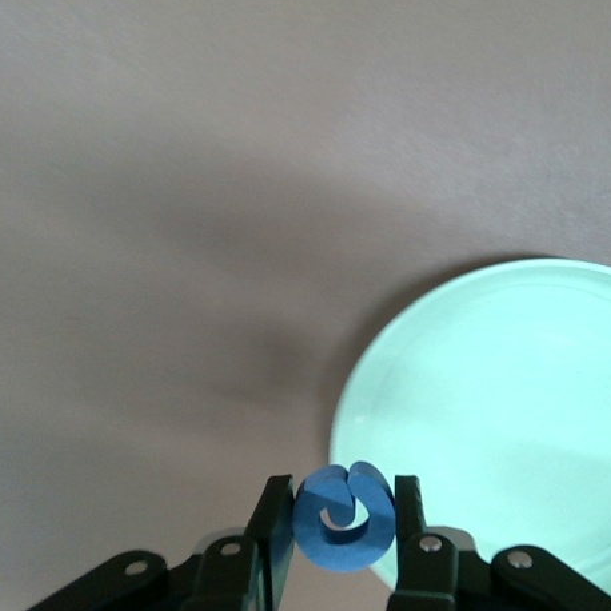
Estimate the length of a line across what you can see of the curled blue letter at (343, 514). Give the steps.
Actual span ≈ 3.0 cm
Opposite edges: (338, 466), (350, 571)
Span in pixels = √((350 − 338)² + (571 − 466)²) = 106 px
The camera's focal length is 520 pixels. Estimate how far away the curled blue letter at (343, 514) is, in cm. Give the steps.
Distance from the camera = focal length × actual span / span in pixels = 520 × 3.0 / 106 = 14.7 cm
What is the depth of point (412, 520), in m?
0.130
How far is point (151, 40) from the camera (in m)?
0.239
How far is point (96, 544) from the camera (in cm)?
29.7
